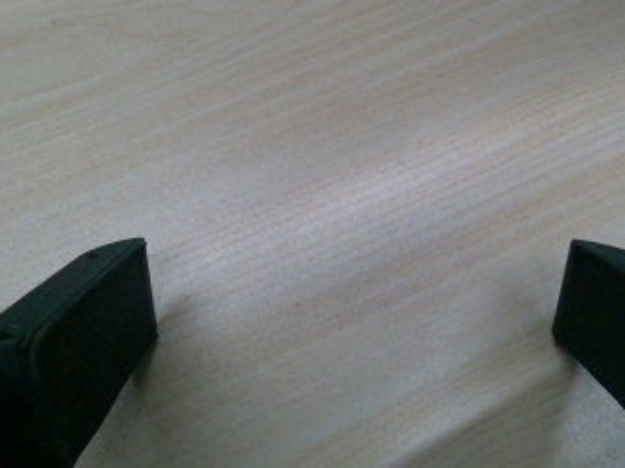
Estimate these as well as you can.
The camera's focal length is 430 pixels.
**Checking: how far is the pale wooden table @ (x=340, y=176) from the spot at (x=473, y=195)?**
My estimate is 1.4 in.

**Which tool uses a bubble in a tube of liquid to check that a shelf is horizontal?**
a spirit level

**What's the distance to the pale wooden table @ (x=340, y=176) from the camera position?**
I'd say 4.7 in.

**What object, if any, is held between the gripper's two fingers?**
nothing

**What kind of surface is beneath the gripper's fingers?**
a pale wood-grain surface

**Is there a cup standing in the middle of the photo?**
no

